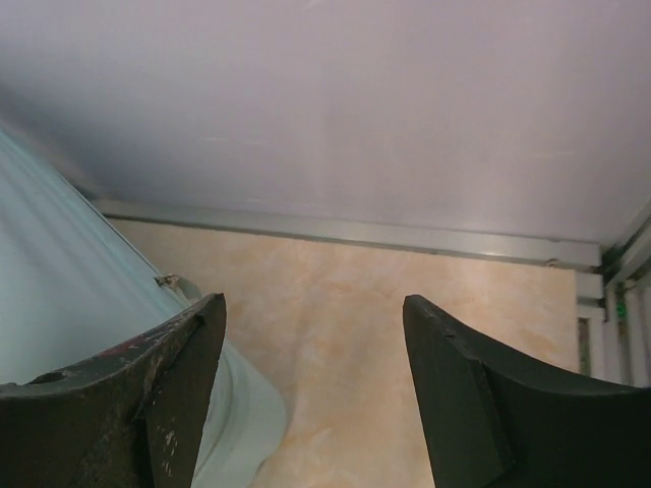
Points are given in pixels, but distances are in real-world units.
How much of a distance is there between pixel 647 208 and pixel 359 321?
0.770 ft

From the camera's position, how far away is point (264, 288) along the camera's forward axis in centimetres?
36.8

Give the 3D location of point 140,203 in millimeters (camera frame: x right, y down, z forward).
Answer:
(-214, -51, 461)

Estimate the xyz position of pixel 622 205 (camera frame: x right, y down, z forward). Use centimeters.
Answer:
(22.7, -3.2, 30.2)

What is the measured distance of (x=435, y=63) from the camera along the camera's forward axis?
0.242m

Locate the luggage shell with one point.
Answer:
(61, 276)

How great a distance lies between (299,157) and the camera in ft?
1.130

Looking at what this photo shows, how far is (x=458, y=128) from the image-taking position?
0.279m

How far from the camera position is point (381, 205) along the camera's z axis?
37.1 cm

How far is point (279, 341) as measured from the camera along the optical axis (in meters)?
0.341

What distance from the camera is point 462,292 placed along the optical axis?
327 mm

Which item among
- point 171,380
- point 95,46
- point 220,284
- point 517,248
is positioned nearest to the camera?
point 171,380

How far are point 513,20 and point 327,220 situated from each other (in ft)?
0.753

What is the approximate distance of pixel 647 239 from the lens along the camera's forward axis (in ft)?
0.958

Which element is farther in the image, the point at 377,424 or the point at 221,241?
the point at 221,241

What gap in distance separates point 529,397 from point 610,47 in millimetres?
233

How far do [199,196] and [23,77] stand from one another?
0.179 m
